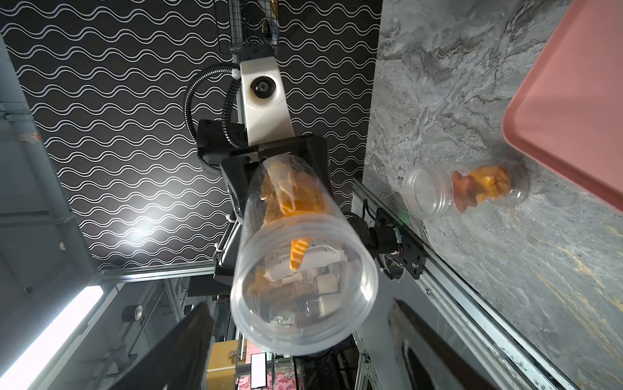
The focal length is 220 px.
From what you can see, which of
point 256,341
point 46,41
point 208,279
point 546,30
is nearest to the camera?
point 256,341

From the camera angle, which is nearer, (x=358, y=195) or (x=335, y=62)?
(x=335, y=62)

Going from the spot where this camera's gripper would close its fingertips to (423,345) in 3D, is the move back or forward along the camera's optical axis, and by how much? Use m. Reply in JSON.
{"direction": "back", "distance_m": 0.022}

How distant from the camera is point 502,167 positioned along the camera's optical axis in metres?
0.27

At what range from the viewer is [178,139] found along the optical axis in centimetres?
65.5

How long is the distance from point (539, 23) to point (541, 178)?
0.16 meters

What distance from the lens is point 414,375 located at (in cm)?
7.9

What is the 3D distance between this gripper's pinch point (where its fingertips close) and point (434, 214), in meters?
0.24

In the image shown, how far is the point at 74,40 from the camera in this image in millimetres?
543

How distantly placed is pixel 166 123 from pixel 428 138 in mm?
681

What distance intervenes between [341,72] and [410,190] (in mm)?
513

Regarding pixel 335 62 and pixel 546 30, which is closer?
pixel 546 30

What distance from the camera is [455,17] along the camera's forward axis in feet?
1.17

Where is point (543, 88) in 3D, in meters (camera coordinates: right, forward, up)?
(0.273, 0.245, 0.107)

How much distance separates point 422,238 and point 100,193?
909 millimetres

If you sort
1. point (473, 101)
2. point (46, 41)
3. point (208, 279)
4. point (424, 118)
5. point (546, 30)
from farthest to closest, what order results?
point (208, 279) > point (46, 41) > point (424, 118) > point (473, 101) > point (546, 30)

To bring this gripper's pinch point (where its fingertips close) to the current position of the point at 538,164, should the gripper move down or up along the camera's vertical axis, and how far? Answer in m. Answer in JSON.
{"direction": "up", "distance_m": 0.079}

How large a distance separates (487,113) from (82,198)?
101.6 centimetres

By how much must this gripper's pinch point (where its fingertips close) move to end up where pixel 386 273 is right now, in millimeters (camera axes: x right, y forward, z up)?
(226, 488, -156)

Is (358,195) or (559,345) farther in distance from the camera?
(358,195)

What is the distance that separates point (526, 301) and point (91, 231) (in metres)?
1.07

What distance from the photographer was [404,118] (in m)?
0.50

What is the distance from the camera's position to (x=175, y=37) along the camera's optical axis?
57.4 centimetres

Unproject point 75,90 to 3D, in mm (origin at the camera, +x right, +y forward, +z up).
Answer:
(-599, 575, 247)

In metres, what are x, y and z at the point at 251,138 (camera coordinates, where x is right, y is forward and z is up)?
(-0.048, 0.208, 0.047)

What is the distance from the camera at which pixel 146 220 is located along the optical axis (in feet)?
2.38

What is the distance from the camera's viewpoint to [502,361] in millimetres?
306
